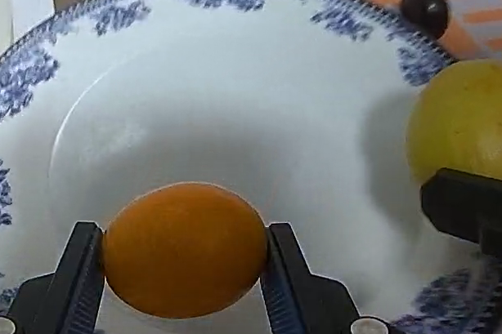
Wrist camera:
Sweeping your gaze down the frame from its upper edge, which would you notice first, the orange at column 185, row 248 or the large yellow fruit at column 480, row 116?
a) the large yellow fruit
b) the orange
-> a
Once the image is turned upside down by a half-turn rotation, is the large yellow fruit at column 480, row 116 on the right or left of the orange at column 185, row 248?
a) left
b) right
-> a
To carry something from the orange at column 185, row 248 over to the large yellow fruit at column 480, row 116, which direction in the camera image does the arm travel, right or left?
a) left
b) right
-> b
